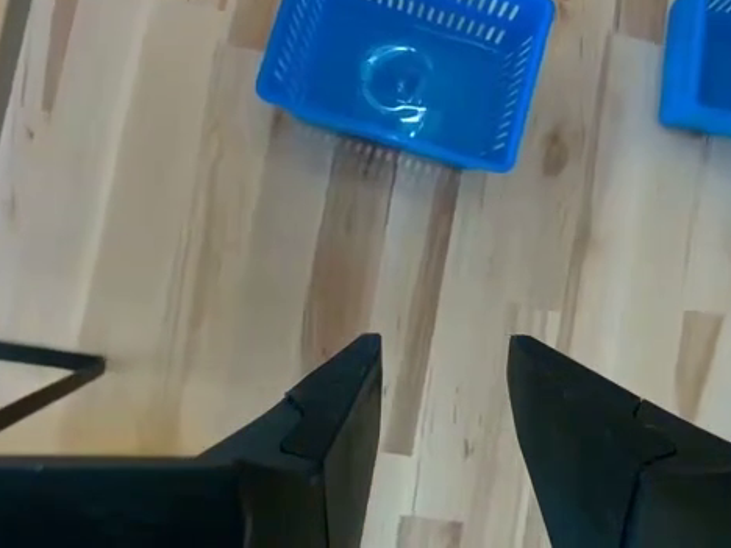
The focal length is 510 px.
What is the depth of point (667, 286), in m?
0.375
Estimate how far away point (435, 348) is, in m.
0.349
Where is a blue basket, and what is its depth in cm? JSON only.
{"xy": [402, 63], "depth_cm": 35.1}
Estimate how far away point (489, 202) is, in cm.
35.8
